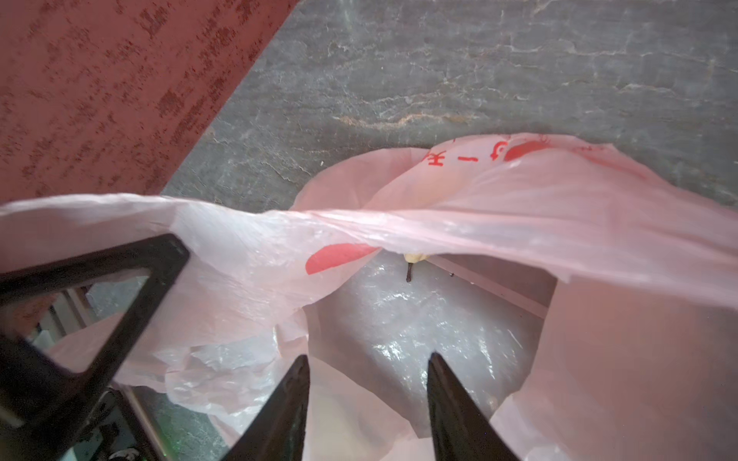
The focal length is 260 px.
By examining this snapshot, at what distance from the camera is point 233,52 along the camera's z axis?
46.6 cm

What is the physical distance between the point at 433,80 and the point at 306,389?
0.337 meters

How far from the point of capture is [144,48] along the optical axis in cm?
36.8

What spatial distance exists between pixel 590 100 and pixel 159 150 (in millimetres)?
597

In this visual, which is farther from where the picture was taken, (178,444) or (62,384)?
(178,444)

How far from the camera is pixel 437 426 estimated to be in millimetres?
83

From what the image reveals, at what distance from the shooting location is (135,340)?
0.112 meters

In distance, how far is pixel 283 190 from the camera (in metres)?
0.339

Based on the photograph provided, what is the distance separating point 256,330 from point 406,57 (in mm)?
351

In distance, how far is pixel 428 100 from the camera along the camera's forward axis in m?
0.315

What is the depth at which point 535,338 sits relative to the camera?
213mm

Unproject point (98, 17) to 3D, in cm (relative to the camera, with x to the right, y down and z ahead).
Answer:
(-33.2, -24.1, 32.3)

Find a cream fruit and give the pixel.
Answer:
(414, 258)

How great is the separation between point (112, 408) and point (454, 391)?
1.387ft

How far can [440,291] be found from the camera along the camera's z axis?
9.67 inches

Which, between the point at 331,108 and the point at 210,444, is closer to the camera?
the point at 210,444

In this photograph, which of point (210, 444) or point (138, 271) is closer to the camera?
point (138, 271)

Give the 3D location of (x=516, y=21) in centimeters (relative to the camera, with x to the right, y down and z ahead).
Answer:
(18.3, -22.9, 31.2)
